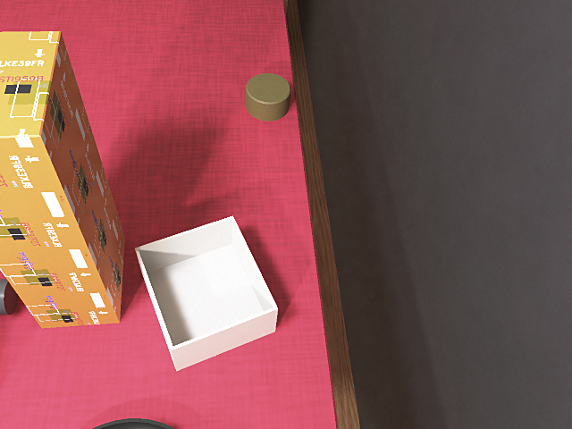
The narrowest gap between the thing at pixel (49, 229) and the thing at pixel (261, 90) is 8.0 in.
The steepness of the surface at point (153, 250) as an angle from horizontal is 90°.
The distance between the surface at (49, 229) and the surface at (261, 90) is 12.7 in.
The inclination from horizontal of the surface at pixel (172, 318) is 0°.
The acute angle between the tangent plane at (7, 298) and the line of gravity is 1°.
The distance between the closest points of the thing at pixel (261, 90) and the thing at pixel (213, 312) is 6.5 in.
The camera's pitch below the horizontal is 55°.
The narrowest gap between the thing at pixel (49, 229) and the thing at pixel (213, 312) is 0.7 in.
